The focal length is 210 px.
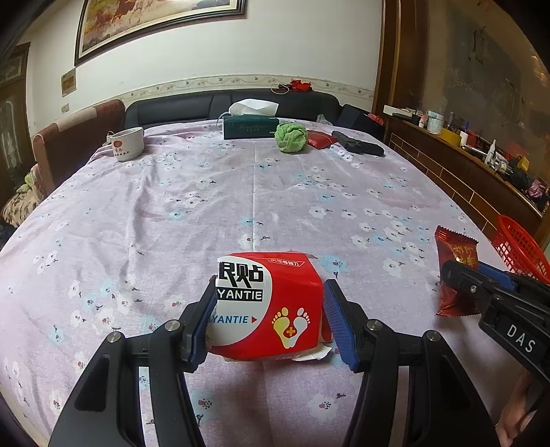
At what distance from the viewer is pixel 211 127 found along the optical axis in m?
0.55

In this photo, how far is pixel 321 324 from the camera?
4.39 inches

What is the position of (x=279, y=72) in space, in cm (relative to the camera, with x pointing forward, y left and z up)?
(137.6, -4.3, 127.6)

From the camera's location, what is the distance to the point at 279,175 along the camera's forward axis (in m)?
0.33

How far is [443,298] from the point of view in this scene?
0.384 feet

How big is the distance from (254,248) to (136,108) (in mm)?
1874

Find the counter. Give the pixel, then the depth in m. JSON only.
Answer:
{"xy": [241, 193], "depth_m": 0.281}

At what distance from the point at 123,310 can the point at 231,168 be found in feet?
0.91

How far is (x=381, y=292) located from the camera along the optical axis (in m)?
0.17

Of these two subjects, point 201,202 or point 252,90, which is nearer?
point 201,202

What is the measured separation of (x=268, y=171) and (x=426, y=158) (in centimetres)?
88.6

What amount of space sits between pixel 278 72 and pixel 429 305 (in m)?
1.82

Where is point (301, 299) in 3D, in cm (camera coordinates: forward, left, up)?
(11.0, -1.5, -3.8)

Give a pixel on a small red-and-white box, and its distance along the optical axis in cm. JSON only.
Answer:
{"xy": [265, 306], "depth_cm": 10.2}

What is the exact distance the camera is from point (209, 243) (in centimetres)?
20.1

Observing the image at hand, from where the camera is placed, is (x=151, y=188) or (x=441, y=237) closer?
(x=441, y=237)

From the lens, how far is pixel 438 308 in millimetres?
147

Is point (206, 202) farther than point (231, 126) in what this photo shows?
No

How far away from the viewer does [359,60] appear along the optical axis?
50.02 inches
